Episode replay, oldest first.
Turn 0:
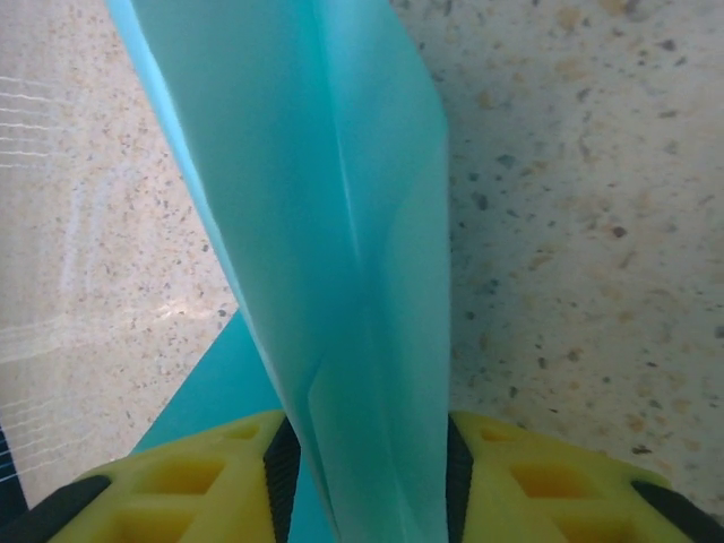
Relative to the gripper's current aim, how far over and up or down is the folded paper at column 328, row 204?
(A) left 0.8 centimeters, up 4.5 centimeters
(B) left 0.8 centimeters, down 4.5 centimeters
A
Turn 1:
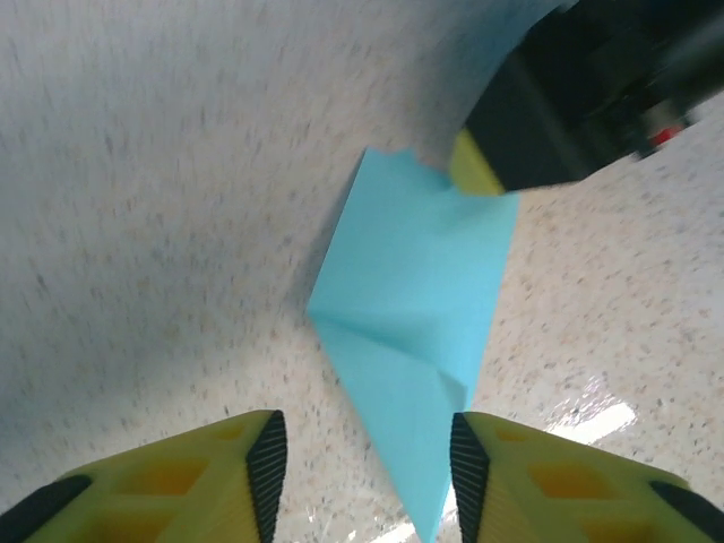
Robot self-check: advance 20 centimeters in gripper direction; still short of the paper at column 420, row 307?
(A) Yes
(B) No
B
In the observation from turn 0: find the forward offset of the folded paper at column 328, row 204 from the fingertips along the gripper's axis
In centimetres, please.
1.5 centimeters
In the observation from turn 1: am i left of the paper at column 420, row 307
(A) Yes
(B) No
A
